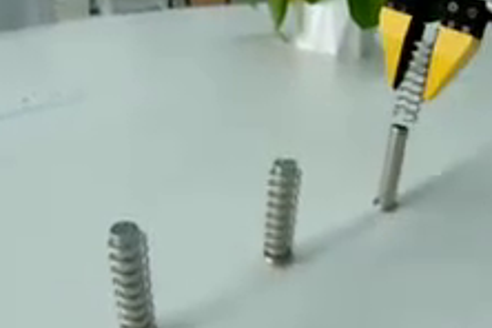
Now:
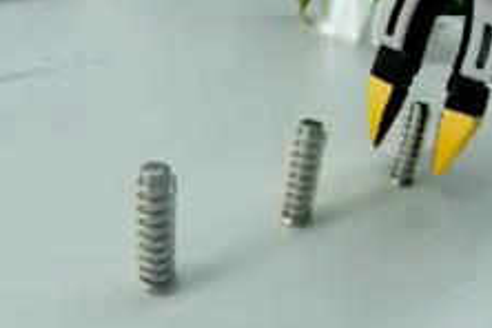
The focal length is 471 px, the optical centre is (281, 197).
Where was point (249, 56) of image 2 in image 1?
[226, 80]
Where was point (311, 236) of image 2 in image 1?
[294, 272]
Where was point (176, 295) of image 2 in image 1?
out of view
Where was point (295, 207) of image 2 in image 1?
[275, 246]
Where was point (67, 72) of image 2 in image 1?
[44, 110]
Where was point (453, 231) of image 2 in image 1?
[439, 254]
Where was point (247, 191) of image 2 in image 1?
[227, 229]
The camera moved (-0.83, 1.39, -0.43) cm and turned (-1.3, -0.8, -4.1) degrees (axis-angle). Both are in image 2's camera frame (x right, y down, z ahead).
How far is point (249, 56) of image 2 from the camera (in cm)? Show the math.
Same point in image 1: (226, 80)
Lens distortion: small
With the camera's turn undone = (226, 80) rotated by (1.3, 0.8, 4.1) degrees = (241, 65)
Parallax in y = 65 - 56 = 9 px, too small to triangulate
Depth ≈ 56.2 cm
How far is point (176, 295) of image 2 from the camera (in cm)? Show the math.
Same point in image 1: out of view, so can't triangulate
Depth ≈ 20.1 cm
